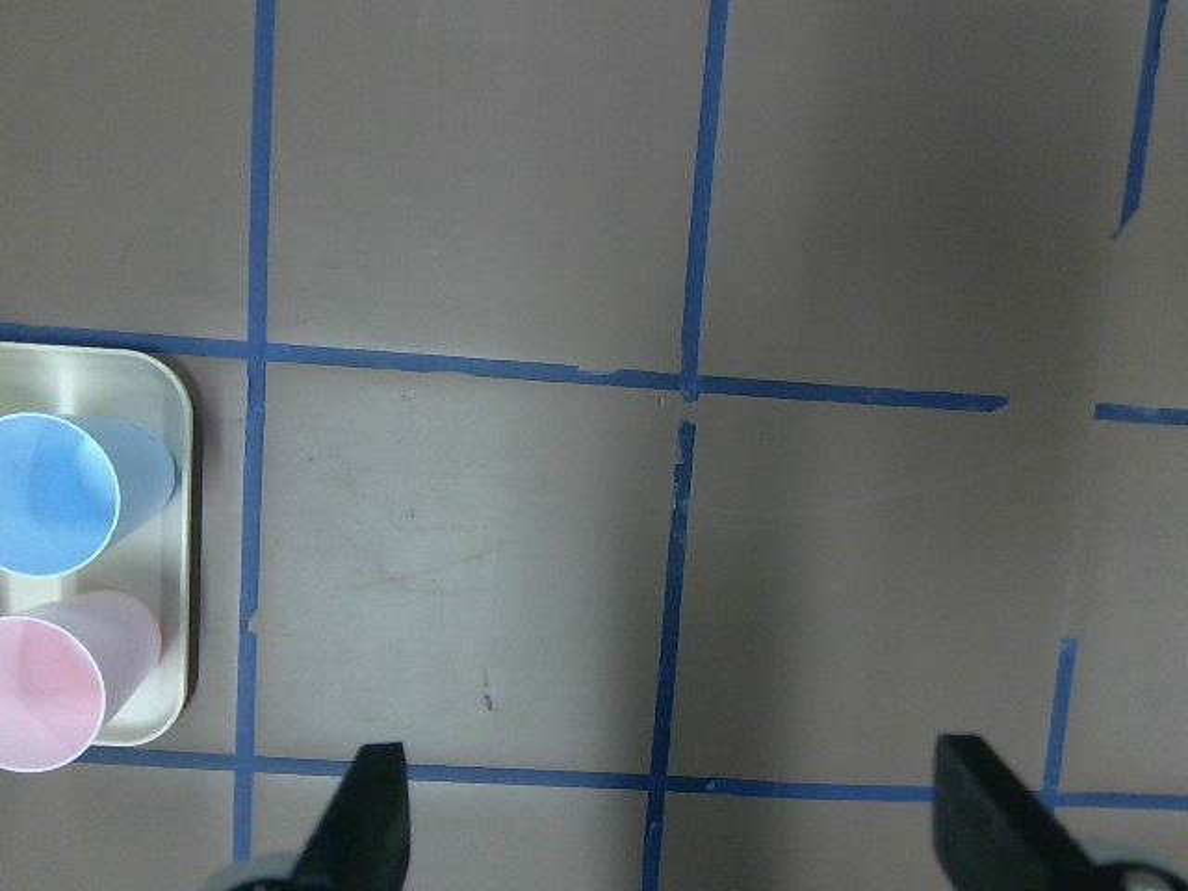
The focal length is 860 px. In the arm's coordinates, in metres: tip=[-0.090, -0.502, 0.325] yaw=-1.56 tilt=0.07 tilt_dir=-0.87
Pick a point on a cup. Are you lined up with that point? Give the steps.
Cup: at (77, 654)
Where the gripper would land: (594, 509)
Gap right in the picture ≈ -0.262 m
Gap up in the picture ≈ -0.057 m
Picture right, in the arm's axes = (cos(yaw), sin(yaw)) = (cos(-1.56), sin(-1.56)) = (0.011, -1.000)
Picture up, in the arm's axes = (-sin(yaw), cos(yaw)) = (1.000, 0.011)
Move = gap right × picture right + gap up × picture up = -0.262 × (0.011, -1.000) + (-0.057) × (1.000, 0.011) = (-0.060, 0.261) m
Target = tip + move = (-0.090, -0.502) + (-0.060, 0.261) = (-0.150, -0.241) m
Distance to move = √((-0.060)² + 0.261²) = 0.268 m
Lined up (within 0.02 m)? 0.268 ≥ 0.02, so no
